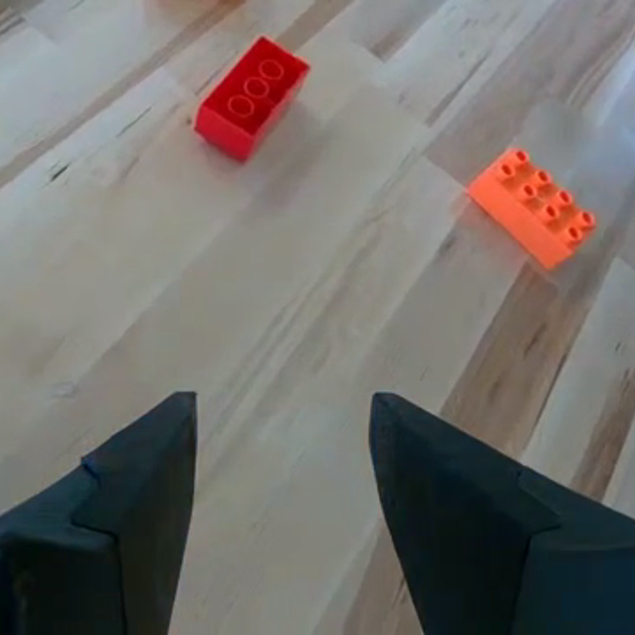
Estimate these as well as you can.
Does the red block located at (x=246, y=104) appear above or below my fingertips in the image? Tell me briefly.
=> The red block located at (x=246, y=104) appears above the fingertips in the image.
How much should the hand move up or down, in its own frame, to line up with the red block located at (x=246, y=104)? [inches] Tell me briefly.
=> Move the gripper 2.4 in up.
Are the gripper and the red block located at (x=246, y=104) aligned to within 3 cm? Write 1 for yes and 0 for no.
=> 0
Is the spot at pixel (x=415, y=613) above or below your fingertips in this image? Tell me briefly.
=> The spot at pixel (x=415, y=613) appears below the fingertips in the image.
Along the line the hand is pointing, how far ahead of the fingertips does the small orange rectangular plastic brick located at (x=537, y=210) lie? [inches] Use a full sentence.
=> Only counting the approach direction, the small orange rectangular plastic brick located at (x=537, y=210) is forward of the fingertip plane by 8.4 in.
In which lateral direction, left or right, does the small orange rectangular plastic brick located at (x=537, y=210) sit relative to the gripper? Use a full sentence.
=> Aligning the TCP with the small orange rectangular plastic brick located at (x=537, y=210) requires a shift to the right.
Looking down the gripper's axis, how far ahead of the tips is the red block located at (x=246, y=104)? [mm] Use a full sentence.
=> Only counting the approach direction, the red block located at (x=246, y=104) is forward of the fingertip plane by 209 mm.
